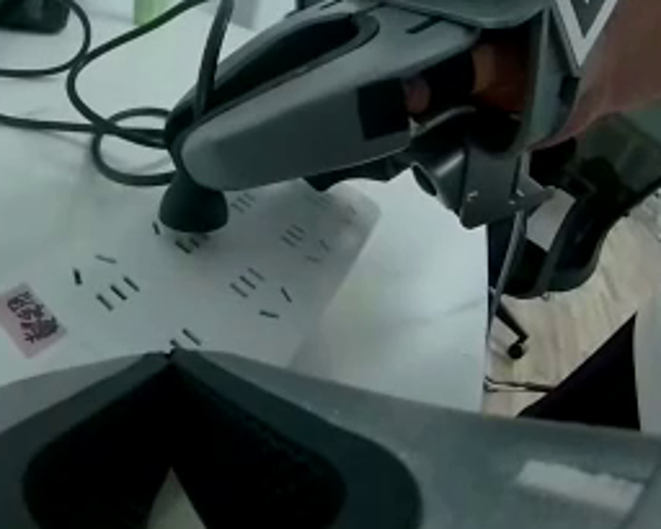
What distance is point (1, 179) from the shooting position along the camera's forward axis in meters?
0.159

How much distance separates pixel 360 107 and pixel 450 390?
0.157 metres

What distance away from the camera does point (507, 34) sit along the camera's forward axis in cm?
13.2

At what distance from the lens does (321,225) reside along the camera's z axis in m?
0.208

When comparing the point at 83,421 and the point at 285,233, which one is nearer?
the point at 83,421

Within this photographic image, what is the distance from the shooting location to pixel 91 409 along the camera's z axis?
0.230 feet

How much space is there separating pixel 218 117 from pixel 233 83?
0.036 m

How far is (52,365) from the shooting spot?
0.330 feet

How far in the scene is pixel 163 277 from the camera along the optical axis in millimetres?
143

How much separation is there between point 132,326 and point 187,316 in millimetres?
20

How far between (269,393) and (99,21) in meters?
0.539

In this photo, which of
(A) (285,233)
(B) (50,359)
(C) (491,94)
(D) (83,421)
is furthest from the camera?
(A) (285,233)

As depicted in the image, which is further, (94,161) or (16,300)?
(94,161)

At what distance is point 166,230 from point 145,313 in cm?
4.3

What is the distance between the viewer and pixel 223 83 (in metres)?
0.142

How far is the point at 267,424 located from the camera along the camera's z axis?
2.98 inches

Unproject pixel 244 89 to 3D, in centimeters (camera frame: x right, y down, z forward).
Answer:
(-3.2, -7.1, 14.7)

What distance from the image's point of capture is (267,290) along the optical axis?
16.3cm

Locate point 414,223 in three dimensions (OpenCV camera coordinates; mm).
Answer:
(65, -30, 318)

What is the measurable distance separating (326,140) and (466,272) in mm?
205

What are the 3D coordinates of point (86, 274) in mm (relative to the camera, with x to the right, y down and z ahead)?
(-86, 8, 125)

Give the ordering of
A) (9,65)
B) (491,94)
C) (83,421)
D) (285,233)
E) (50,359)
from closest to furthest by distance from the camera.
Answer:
(83,421), (50,359), (491,94), (285,233), (9,65)

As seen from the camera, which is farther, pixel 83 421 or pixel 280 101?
pixel 280 101
